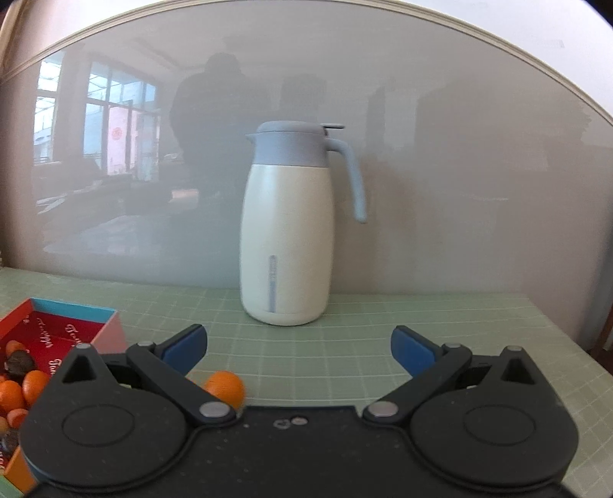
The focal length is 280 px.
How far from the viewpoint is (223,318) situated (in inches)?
14.98

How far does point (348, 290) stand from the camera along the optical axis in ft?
1.594

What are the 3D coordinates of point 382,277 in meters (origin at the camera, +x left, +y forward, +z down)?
(-0.143, 0.481, 0.029)

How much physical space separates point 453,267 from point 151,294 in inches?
21.01

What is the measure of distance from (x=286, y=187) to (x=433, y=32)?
0.409 meters

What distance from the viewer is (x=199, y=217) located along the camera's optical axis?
0.446 meters

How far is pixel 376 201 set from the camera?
442 mm

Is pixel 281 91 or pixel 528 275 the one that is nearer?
pixel 281 91

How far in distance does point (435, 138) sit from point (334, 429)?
484 mm

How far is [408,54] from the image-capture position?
36.2cm

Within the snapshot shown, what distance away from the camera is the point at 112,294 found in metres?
0.405

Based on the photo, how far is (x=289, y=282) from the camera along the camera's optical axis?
34.6 cm

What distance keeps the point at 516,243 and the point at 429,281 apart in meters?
0.222

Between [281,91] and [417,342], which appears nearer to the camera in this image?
[417,342]

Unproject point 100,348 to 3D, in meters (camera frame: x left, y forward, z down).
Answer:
(0.194, 0.218, 0.085)

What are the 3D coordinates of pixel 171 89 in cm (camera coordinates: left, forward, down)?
(21.6, 37.8, -28.7)

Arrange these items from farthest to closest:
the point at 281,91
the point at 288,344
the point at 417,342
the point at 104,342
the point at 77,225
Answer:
the point at 77,225 → the point at 281,91 → the point at 288,344 → the point at 104,342 → the point at 417,342

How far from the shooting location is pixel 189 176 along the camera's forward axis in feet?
1.397

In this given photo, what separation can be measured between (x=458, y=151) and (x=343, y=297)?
32.4 centimetres

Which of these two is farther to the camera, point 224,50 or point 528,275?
point 528,275

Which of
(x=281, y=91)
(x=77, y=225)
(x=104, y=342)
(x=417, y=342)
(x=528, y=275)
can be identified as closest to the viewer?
(x=417, y=342)

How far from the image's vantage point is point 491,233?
45.8 cm

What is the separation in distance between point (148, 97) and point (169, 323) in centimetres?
37.6
